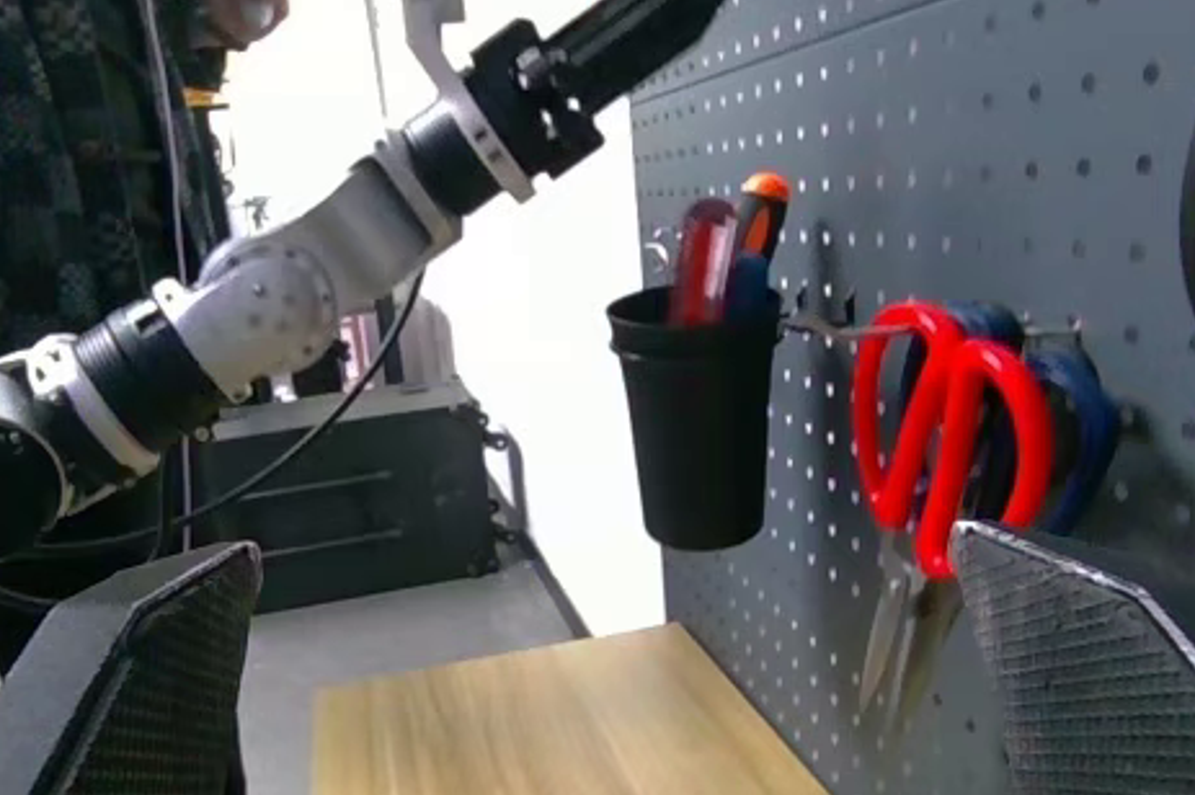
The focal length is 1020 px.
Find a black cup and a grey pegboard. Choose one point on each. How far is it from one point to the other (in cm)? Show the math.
Black cup: pixel (716, 499), depth ≈ 48.9 cm
Grey pegboard: pixel (979, 125), depth ≈ 33.6 cm
Difference across the image ≈ 13.6 cm
Depth difference = 48.9 - 33.6 = 15.3 cm
Total distance = sqrt(difference across the image^2 + depth difference^2) = sqrt(13.6^2 + 15.3^2) = 20.5 cm
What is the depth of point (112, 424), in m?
0.41
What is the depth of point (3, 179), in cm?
78.6
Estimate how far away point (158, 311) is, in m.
0.41
